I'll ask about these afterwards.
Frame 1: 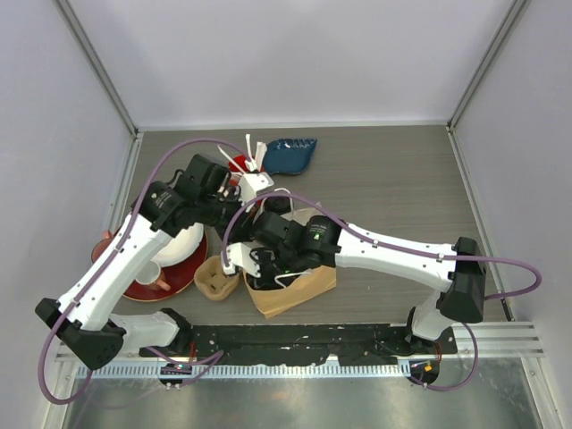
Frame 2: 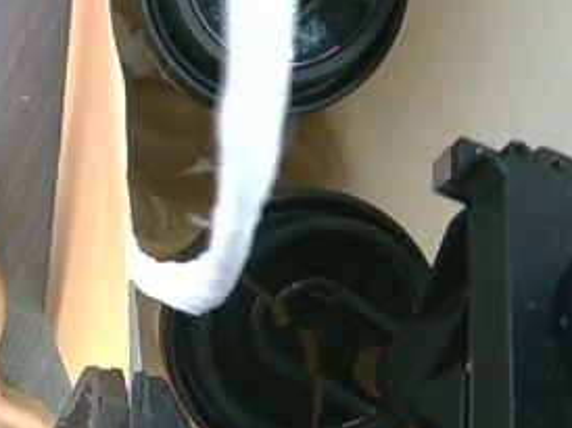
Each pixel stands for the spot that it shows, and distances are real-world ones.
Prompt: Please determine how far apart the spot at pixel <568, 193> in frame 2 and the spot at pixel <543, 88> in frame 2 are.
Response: It's about 10.7 centimetres.

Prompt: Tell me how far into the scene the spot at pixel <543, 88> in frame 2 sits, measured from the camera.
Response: 27.0 centimetres from the camera.

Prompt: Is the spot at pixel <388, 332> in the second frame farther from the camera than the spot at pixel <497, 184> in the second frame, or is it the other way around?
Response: That's the spot at pixel <388, 332> in the second frame.

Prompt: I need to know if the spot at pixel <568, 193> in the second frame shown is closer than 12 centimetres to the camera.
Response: Nope

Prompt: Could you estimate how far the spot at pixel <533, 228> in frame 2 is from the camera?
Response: Around 16.0 centimetres.

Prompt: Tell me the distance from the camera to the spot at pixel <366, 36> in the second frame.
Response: That's 27.9 centimetres.

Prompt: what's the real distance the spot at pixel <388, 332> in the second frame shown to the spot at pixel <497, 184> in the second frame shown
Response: About 10.8 centimetres.

